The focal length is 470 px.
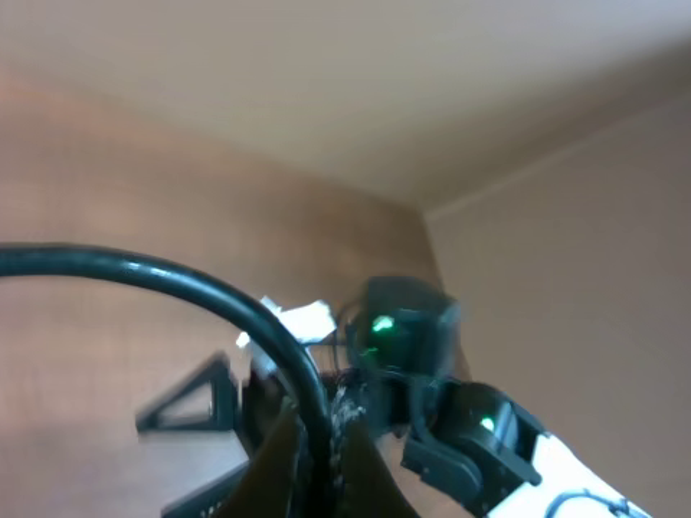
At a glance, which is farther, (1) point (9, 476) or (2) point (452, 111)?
(2) point (452, 111)

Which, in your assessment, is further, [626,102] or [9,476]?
[626,102]

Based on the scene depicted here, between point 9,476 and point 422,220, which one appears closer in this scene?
point 9,476

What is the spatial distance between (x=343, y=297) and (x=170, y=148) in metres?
0.367

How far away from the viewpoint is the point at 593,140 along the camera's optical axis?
0.942 m

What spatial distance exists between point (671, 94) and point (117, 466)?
1.036m

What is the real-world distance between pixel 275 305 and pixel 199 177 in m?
0.216

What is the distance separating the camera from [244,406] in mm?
368

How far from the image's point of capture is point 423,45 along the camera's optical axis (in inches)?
24.79

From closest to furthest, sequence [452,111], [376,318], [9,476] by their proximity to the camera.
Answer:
[376,318] < [9,476] < [452,111]

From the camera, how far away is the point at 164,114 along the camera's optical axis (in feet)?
2.068

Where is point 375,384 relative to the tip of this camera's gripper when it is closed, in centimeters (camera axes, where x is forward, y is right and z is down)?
(24.5, 2.7, 5.8)

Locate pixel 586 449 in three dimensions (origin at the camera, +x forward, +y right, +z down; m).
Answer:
(0.889, 0.452, 0.358)

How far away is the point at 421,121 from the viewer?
2.594ft

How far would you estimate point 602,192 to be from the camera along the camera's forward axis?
0.924 metres

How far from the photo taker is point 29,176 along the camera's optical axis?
48.8 cm

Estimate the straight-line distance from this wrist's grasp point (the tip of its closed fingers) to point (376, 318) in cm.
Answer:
23.1

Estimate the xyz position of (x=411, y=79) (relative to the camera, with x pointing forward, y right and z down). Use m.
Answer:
(0.687, 0.095, -0.262)

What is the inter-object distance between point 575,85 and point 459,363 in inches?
23.09

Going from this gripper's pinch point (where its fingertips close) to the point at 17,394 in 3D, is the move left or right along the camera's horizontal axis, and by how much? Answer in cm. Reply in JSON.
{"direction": "left", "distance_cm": 29.1}

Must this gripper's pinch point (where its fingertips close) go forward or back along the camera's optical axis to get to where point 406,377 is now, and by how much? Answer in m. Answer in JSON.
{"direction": "forward", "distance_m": 0.239}

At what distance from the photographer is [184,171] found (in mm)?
653

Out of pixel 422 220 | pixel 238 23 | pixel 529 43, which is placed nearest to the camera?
pixel 238 23

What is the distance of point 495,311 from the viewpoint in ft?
3.394

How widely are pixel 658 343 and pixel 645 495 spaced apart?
0.870 feet

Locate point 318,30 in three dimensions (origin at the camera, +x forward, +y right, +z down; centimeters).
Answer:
(56.5, -3.3, -27.7)

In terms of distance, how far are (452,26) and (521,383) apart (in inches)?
27.87
